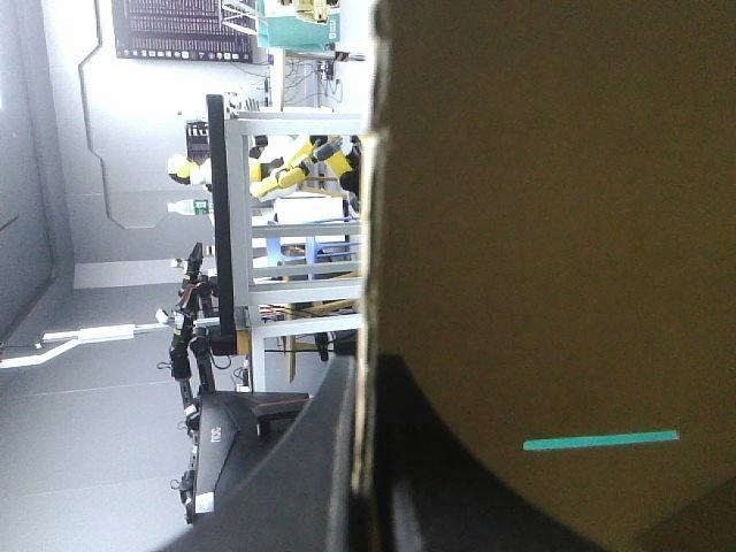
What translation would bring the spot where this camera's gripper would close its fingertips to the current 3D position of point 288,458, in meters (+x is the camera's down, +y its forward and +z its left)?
(-0.002, -0.041, 0.012)

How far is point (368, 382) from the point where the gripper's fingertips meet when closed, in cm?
1.8

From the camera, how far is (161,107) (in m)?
4.953

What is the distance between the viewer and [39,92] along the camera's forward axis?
471.6cm

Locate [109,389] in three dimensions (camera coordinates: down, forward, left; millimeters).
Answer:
(973, 3931, 1737)

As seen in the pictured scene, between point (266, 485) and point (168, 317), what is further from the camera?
point (168, 317)

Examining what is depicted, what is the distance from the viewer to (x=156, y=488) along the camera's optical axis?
320.3cm

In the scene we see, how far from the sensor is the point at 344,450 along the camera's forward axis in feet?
0.269

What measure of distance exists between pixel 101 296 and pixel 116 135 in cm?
144.7

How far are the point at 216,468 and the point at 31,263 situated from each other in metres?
3.982

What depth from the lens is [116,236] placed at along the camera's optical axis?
17.204ft

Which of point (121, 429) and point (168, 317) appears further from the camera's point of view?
point (121, 429)

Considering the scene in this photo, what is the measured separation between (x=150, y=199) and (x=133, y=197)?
5.34 inches

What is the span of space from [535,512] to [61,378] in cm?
457.4

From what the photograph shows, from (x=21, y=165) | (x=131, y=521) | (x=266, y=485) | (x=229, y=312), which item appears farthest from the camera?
(x=21, y=165)

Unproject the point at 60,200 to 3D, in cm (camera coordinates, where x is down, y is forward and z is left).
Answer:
(-41.3, 504.2, 266.0)

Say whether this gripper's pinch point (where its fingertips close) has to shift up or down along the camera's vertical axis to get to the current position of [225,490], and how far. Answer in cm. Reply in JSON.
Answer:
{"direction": "down", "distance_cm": 67.1}

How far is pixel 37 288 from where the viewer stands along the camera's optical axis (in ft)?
16.376

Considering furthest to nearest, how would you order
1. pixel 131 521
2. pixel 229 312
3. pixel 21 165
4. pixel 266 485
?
pixel 21 165
pixel 131 521
pixel 229 312
pixel 266 485

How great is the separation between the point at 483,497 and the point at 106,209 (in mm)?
5592

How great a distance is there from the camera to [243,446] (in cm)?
178.7

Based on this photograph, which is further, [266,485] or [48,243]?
[48,243]

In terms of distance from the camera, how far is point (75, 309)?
4.932 m

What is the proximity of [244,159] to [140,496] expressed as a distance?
2276mm

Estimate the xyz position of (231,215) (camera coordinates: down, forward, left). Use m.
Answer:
(-0.105, 1.871, 0.433)

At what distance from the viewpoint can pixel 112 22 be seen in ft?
15.345

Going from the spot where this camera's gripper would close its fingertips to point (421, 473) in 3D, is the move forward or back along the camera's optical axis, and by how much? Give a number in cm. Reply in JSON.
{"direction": "back", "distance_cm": 4.6}
